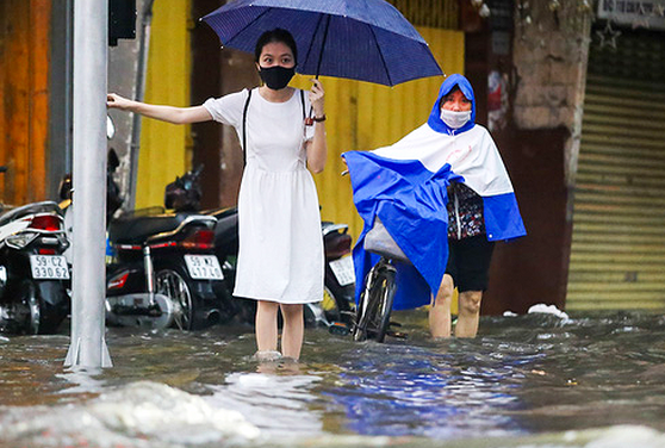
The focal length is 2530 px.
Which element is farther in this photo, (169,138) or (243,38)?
(169,138)

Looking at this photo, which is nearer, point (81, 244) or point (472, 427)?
point (472, 427)

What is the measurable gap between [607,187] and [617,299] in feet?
4.05

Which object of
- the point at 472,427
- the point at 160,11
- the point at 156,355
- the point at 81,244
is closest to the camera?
the point at 472,427

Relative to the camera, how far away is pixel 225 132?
889 inches

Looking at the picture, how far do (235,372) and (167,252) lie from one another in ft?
18.9

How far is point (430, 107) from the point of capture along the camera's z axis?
2533cm

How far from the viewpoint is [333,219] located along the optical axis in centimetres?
2466

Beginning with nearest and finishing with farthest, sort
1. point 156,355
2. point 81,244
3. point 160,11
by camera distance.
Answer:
point 81,244 → point 156,355 → point 160,11

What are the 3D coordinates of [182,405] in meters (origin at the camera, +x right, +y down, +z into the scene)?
(-0.56, 0.68, 9.49)

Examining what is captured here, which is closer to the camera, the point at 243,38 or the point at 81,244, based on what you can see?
the point at 81,244

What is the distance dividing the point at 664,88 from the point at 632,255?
6.25 feet

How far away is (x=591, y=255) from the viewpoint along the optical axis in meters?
27.3

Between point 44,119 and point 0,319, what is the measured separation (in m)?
5.43

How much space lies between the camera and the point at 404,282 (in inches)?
659

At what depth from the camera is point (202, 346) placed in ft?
51.8

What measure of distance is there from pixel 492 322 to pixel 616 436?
1378 cm

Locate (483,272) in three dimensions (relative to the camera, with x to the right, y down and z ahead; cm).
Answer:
(99, 32, 1664)

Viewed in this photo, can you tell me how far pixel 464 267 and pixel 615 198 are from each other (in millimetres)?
11138

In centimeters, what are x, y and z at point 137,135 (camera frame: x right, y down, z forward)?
(-165, -75, 2146)

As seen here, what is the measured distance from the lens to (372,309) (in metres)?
16.0

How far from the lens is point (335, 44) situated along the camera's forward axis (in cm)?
1434

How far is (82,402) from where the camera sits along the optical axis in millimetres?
10007
